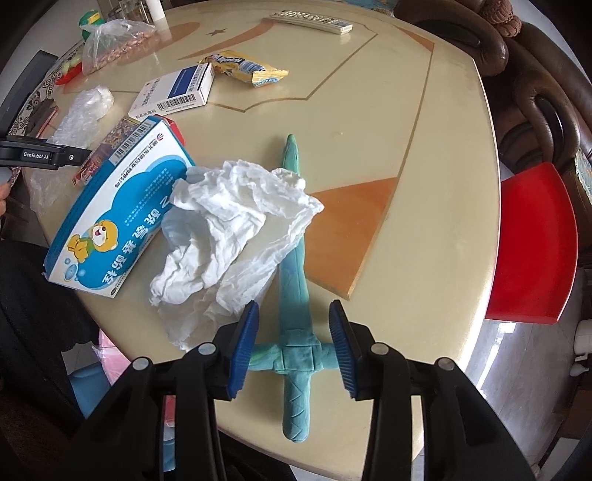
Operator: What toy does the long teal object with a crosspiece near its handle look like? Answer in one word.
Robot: Sword
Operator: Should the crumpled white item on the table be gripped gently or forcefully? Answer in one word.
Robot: Gently
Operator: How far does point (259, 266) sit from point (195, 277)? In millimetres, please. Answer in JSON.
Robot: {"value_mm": 32}
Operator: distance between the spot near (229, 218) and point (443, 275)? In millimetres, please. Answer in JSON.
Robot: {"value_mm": 142}
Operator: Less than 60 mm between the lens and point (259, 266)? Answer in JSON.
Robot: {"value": false}
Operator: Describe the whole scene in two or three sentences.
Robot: A cluttered beige table with brown patterns holds a teal toy sword, crumpled white material, boxes, a yellow packet, plastic bags and a remote control. A red seat and brown leather furniture stand beyond the table. Dark gripper jaws with blue tips reach in from the bottom.
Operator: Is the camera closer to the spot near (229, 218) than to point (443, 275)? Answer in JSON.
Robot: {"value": true}
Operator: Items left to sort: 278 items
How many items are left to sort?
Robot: 278 items
